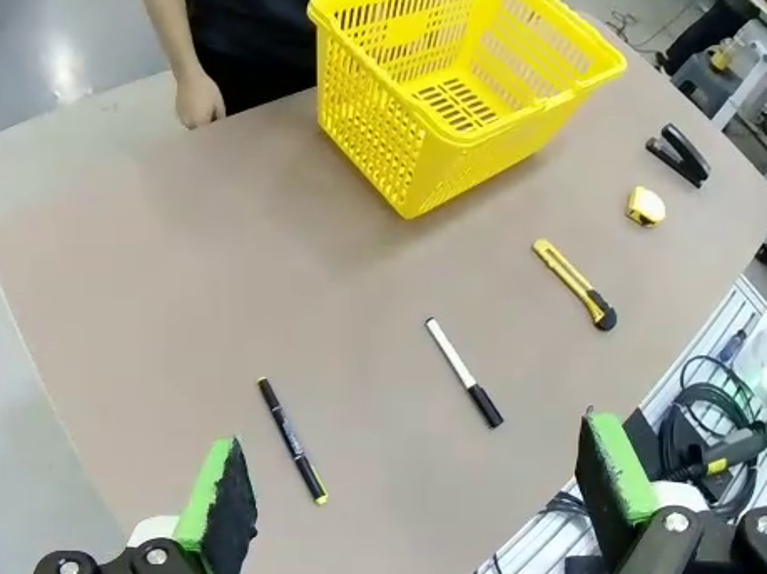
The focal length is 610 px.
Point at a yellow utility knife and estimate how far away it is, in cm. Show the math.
Pixel: (604, 317)
Edges: (540, 238), (612, 328)
Size in the image = sqrt((612 - 540)^2 + (328 - 238)^2) = 115 px
True size: about 14.6 cm
Depth = focal length * true size / size in the image = 610 * 14.6 / 115 = 77.4 cm
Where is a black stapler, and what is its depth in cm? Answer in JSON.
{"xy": [674, 151], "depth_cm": 94.5}
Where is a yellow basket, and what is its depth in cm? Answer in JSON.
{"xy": [455, 67], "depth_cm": 89.2}
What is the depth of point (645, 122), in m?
0.993
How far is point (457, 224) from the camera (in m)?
0.745
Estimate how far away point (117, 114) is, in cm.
184.3
